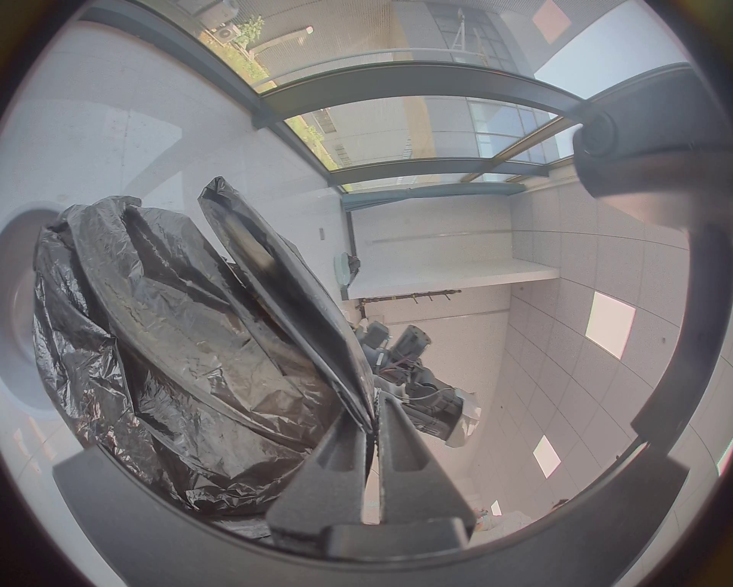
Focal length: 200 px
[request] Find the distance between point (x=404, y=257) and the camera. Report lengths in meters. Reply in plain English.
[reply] It's 3.21 m away.
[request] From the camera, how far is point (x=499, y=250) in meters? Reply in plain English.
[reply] Maybe 2.97 m.
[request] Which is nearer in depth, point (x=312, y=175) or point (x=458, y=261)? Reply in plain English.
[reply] That would be point (x=312, y=175).
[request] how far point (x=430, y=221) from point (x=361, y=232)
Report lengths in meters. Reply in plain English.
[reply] Roughly 1.15 m.
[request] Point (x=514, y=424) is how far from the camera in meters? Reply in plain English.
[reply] Looks like 2.67 m.
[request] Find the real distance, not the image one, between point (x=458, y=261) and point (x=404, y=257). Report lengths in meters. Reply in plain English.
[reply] Just about 0.90 m.
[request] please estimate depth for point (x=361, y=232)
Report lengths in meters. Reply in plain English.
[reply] Its depth is about 3.24 m.
